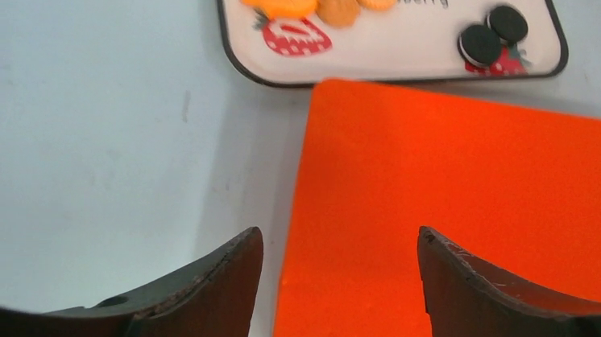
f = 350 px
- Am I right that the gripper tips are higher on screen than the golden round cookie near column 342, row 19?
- No.
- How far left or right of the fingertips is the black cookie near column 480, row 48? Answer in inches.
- Right: 5.4 in.
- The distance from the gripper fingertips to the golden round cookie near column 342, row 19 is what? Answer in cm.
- 24.1 cm.
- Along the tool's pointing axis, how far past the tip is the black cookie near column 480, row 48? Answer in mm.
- 247 mm.
